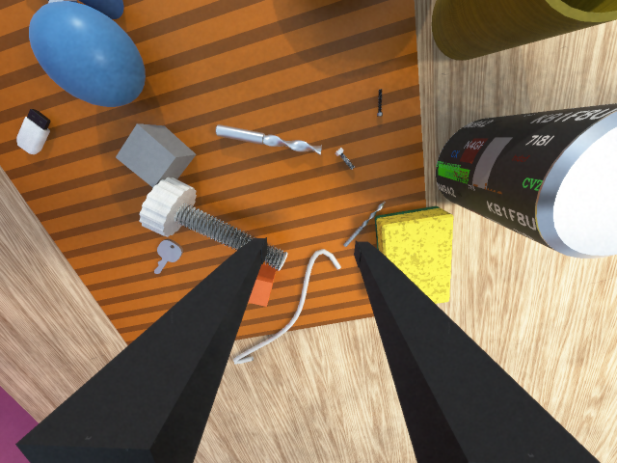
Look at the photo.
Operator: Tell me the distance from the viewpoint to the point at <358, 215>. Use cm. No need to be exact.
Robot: around 22cm
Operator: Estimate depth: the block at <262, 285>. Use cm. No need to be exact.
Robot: around 22cm
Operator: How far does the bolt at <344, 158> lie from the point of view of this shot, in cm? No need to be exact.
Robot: around 20cm
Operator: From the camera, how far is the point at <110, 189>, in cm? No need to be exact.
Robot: around 22cm
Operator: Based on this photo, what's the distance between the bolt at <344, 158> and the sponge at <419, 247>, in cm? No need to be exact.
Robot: around 10cm
